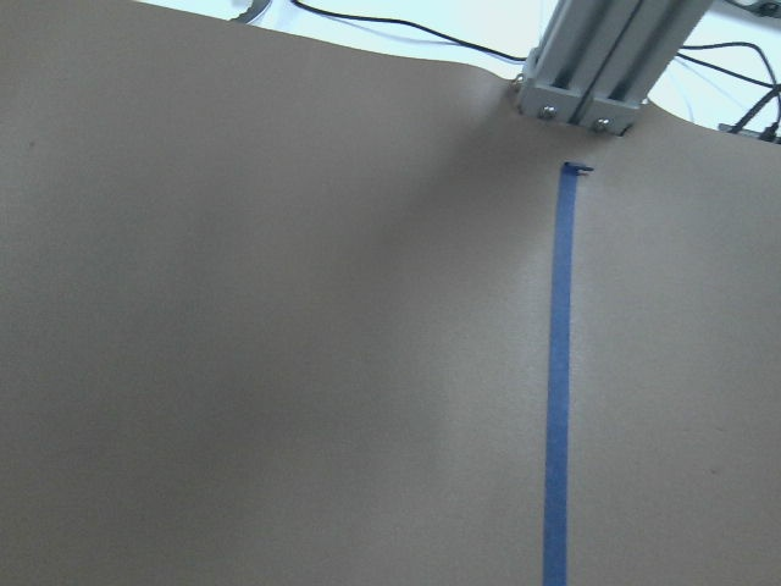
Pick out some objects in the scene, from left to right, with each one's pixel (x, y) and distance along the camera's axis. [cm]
1. blue tape strip: [555, 482]; 24.4 cm
2. aluminum profile post: [594, 65]; 29.4 cm

